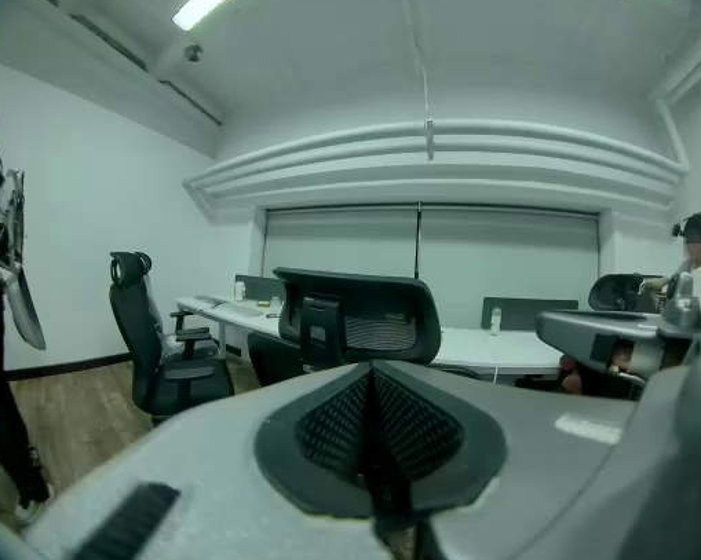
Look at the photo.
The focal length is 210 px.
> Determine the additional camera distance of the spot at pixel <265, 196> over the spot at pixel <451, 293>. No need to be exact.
about 0.4 m
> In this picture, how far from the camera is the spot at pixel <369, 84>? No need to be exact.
about 1.5 m
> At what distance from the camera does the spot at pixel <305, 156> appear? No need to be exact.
about 1.5 m
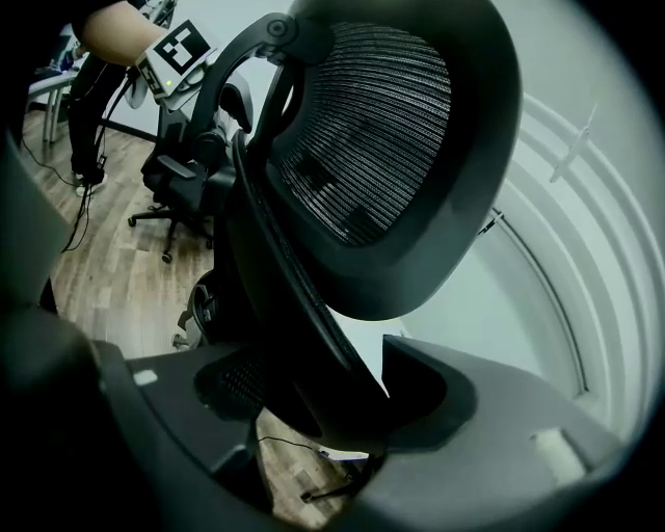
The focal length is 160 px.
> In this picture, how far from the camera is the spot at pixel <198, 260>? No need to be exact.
about 0.9 m
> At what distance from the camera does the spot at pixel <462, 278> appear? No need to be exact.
about 0.9 m
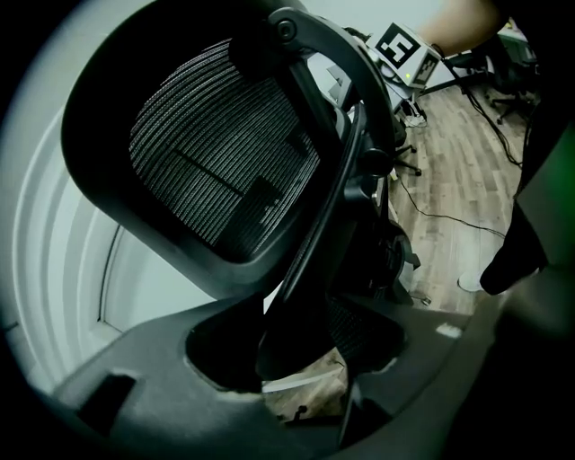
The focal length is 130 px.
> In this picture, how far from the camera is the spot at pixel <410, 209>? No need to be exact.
about 0.9 m
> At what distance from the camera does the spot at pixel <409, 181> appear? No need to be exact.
about 1.0 m
